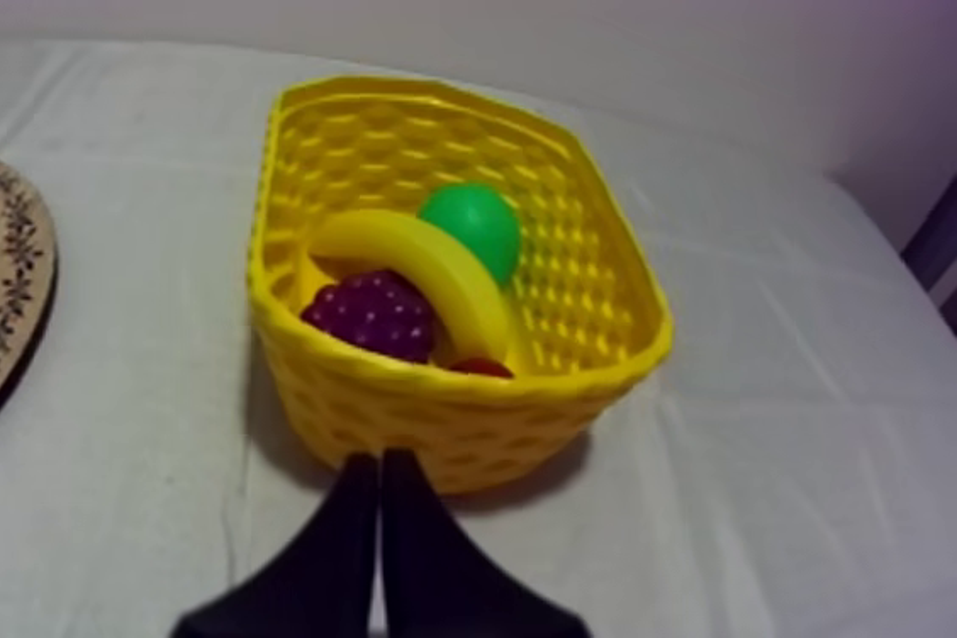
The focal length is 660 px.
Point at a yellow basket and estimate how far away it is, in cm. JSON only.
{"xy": [324, 399], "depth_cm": 24.7}
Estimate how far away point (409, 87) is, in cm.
37.2
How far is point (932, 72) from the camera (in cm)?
61.1
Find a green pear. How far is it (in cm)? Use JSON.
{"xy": [474, 223], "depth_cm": 36.6}
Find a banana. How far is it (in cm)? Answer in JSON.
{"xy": [413, 268], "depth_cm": 34.5}
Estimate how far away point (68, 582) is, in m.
0.237
